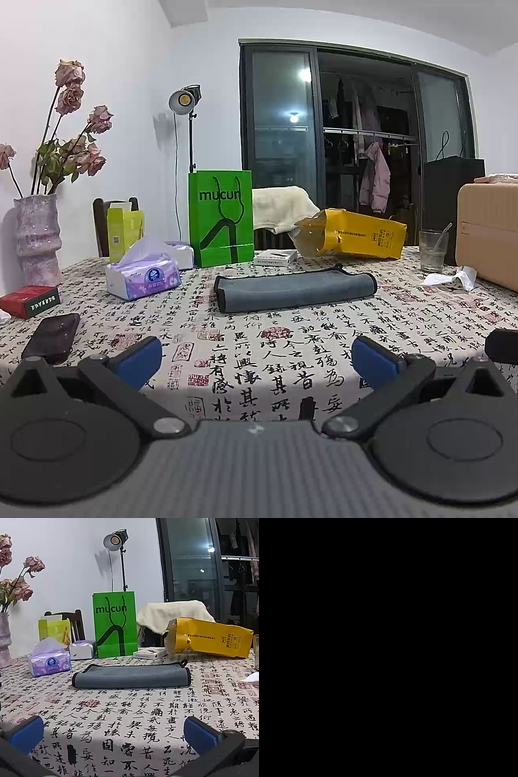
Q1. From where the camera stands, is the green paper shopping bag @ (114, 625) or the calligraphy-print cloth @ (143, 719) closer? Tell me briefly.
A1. Looks like the calligraphy-print cloth.

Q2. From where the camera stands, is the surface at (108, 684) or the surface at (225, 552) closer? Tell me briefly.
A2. Looks like the surface at (108, 684).

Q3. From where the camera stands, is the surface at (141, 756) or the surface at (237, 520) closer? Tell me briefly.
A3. Looks like the surface at (141, 756).

